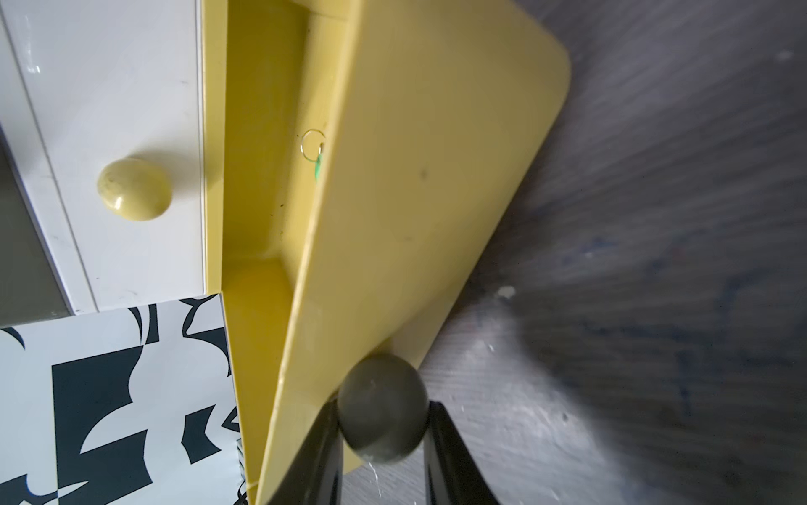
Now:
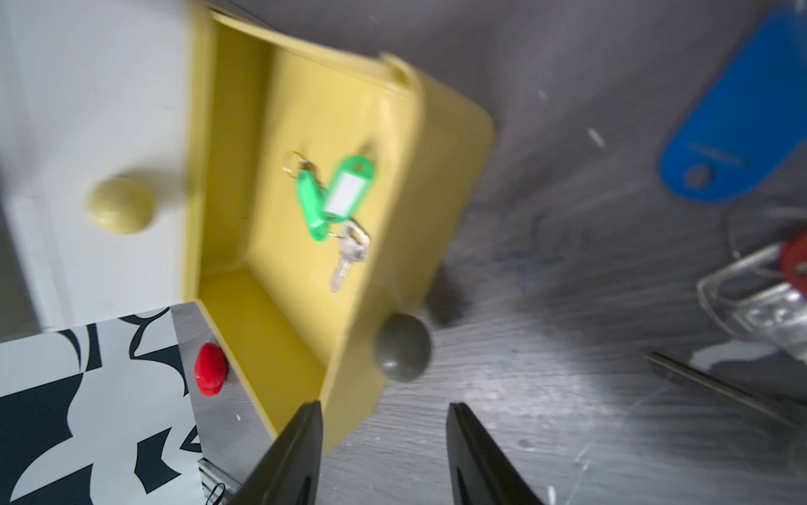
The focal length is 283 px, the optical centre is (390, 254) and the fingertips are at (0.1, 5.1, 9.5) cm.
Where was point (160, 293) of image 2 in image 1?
[184, 282]
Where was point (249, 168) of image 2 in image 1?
[278, 147]
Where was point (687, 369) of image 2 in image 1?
out of view
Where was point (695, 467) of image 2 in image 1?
out of view
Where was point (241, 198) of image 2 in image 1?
[270, 180]
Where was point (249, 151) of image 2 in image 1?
[281, 130]
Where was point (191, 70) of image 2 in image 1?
[204, 34]
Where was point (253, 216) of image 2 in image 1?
[287, 203]
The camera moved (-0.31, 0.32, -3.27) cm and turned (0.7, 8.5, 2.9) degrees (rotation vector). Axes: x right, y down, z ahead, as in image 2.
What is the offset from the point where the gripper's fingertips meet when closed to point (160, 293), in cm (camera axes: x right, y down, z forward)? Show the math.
Same point in image 1: (184, 282)
Lens distortion: small
With the camera's turn undone = (184, 282) rotated by (-0.7, -8.5, -2.9) degrees = (113, 302)
Disparity in x = 113 - 160 = -47 px
Pixels from centre = 113 - 390 = -277 px
Depth = (focal length * move right - pixels from centre * move ahead) / disparity = (283 * (-0.31) - (-277) * (-3.27)) / (-47) = (-87.73 - 905.79) / (-47) = -993.52 / (-47) = 21.1 cm
Right of the camera: about -17.1 cm
Down from the camera: about 2.7 cm
Offset = (right, down, depth) - fingertips = (-17.1, 2.7, 21.1) - (0.1, 5.1, 9.5) = (-17.2, -2.4, 11.6) cm
Is that point where the fingertips would close? no
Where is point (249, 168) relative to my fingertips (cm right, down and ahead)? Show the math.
Same point in image 1: (278, 147)
Lens distortion: small
With the camera's turn undone = (278, 147) rotated by (-0.7, -8.5, -2.9) degrees = (221, 150)
Disparity in x = 221 - 249 = -28 px
Pixels from centre = 221 - 390 = -169 px
Depth = (focal length * move right - pixels from centre * move ahead) / disparity = (283 * (-0.31) - (-169) * (-3.27)) / (-28) = (-87.73 - 552.63) / (-28) = -640.36 / (-28) = 22.9 cm
Right of the camera: about -11.4 cm
Down from the camera: about -6.5 cm
Offset = (right, down, depth) - fingertips = (-11.4, -6.5, 22.9) - (0.1, 5.1, 9.5) = (-11.5, -11.6, 13.4) cm
Is that point where the fingertips would close? no
